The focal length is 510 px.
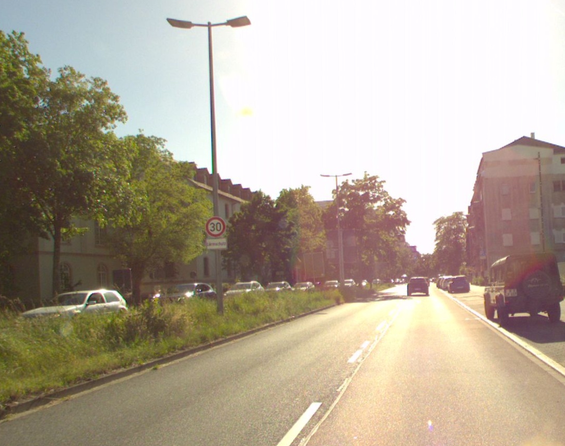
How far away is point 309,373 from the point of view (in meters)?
7.98

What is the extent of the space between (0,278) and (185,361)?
35.0 meters

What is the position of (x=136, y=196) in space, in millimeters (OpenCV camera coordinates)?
(-8501, -1460, 35478)

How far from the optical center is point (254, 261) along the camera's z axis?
2217 inches

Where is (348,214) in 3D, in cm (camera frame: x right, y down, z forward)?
(632, -79, 4668)

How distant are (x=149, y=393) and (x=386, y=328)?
8.38 m

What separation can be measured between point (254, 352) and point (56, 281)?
1110 inches

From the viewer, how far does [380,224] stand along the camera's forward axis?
158 ft

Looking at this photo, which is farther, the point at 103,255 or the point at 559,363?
the point at 103,255

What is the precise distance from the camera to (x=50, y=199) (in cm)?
3343

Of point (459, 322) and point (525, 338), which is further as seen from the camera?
point (459, 322)

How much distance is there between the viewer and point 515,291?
1287 centimetres

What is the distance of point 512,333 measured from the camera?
11543 mm

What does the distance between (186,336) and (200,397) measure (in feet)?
16.7

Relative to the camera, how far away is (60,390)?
25.3 ft

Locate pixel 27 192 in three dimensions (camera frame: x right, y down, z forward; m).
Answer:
(-12.34, -1.34, 30.59)

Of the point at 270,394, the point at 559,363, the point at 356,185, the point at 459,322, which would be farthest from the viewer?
the point at 356,185

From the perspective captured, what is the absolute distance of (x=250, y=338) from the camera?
13792mm

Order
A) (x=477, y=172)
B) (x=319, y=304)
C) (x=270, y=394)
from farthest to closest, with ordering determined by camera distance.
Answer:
(x=477, y=172), (x=319, y=304), (x=270, y=394)

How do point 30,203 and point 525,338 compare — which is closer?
point 525,338

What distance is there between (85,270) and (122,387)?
41762mm

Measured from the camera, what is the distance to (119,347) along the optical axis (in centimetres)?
1030

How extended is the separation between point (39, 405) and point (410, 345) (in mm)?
6685
